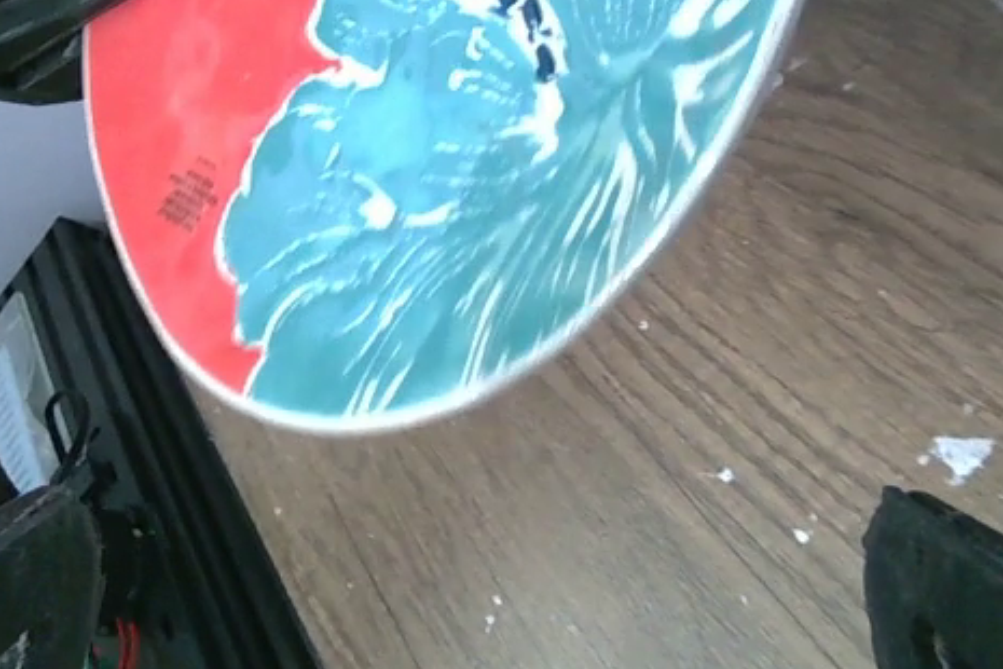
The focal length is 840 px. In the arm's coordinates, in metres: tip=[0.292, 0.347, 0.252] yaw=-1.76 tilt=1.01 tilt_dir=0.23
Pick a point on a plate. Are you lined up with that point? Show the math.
Plate: at (464, 37)
Where the gripper would land if it went straight down: (876, 609)
Gap right in the image ≈ -0.018 m
Gap up in the image ≈ 0.094 m
Image right, in the arm's axes = (cos(yaw), sin(yaw)) = (cos(-1.76), sin(-1.76)) = (-0.188, -0.982)
Image up, in the arm's axes = (-sin(yaw), cos(yaw)) = (0.982, -0.188)
Move = gap right × image right + gap up × image up = -0.018 × (-0.188, -0.982) + 0.094 × (0.982, -0.188) = (0.096, 0.000) m
Target = tip + move = (0.292, 0.347) + (0.096, 0.000) = (0.388, 0.347) m
Length of the move = √(0.096² + 0.000²) = 0.096 m
Lined up (within 0.02 m)? 0.096 ≥ 0.02, so no
